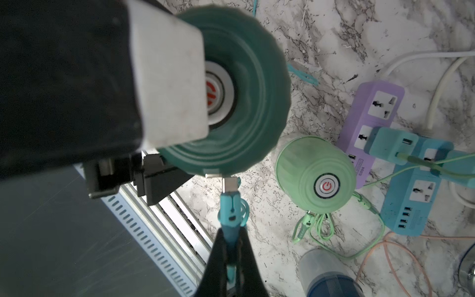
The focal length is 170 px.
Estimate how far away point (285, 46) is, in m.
0.268
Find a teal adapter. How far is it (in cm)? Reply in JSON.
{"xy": [390, 141], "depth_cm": 22.1}
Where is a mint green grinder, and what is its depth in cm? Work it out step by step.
Position in the image: (315, 174)
Edge pixels: (294, 203), (329, 143)
Span in pixels = √((329 − 294)² + (203 − 143)²) = 69 px
Real span ≈ 7.9 cm
Depth = focal length × real span / span in pixels = 170 × 7.9 / 69 = 19.5 cm
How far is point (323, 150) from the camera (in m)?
0.191
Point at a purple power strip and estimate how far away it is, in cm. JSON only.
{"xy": [378, 98], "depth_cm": 24.9}
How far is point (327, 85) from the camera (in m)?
0.276
